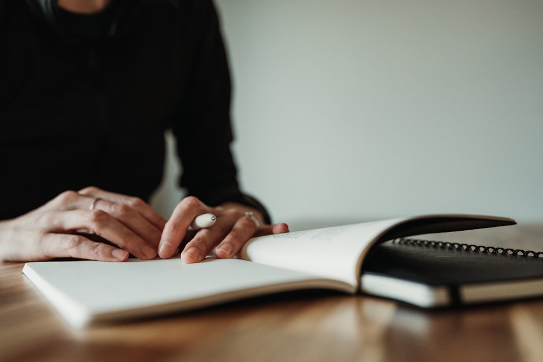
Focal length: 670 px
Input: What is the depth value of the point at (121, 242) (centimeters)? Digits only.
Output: 54.6
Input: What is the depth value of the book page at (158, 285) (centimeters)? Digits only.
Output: 42.5
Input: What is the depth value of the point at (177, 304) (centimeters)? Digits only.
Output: 39.2
